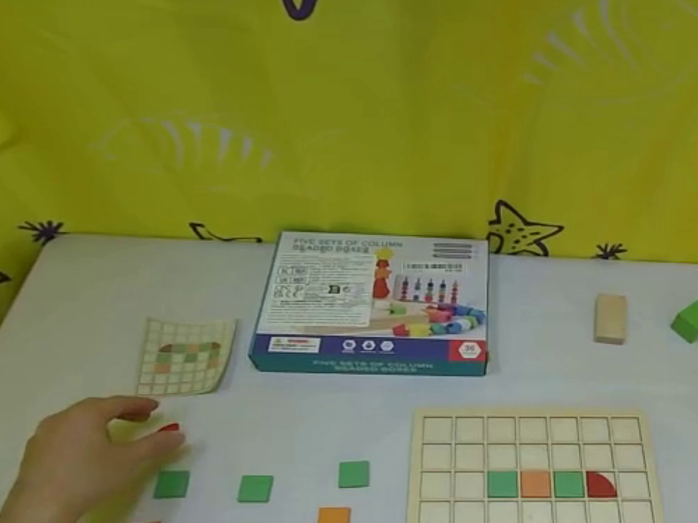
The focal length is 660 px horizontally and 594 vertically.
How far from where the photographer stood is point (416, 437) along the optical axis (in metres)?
0.59

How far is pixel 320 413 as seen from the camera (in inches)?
24.54

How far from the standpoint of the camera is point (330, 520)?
55.5 cm

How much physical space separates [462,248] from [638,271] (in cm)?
19.8

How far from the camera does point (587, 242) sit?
68.9 centimetres

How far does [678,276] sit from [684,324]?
0.09 metres

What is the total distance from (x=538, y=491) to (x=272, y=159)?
0.41m

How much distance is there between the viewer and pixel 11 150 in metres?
0.69

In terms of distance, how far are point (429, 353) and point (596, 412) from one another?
6.75 inches

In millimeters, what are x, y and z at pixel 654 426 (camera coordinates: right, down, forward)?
(280, 168, 560)

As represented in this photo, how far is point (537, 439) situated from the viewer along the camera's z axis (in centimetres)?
57.0

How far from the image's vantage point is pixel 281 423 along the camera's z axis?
0.62 m

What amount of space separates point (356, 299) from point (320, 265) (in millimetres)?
61

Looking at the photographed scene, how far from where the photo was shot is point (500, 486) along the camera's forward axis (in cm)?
54.9

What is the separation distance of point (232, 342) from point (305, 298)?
0.09m

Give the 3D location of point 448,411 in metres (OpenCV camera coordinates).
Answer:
(0.089, 0.154, 0.602)

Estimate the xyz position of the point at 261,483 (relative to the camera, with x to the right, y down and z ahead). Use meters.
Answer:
(-0.077, 0.214, 0.586)

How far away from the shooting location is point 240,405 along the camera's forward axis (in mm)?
642
